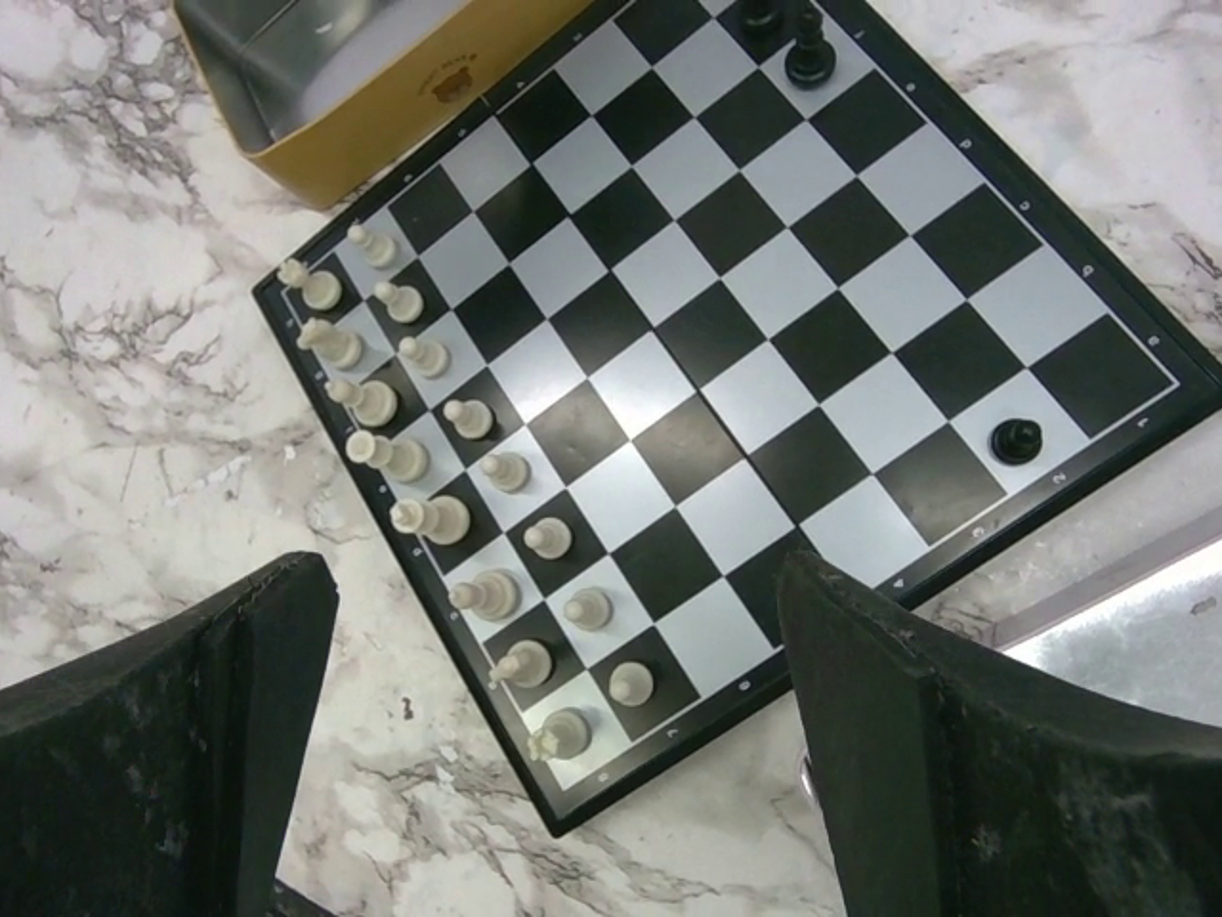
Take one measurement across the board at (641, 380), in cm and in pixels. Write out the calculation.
Real size ≈ 28.3 cm
Opposite edges: (391, 544), (1004, 144)
Size in pixels = √((1004 - 391)² + (544 - 144)²) = 732 px
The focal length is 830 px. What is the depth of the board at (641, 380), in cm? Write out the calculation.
Depth = focal length × real size / size in pixels = 830 × 28.3 / 732 = 32.1 cm
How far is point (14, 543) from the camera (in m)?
0.437
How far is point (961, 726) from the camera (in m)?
0.077
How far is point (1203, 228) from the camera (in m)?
0.290
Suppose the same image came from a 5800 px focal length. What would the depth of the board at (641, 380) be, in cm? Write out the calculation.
Depth = focal length × real size / size in pixels = 5800 × 28.3 / 732 = 224.2 cm
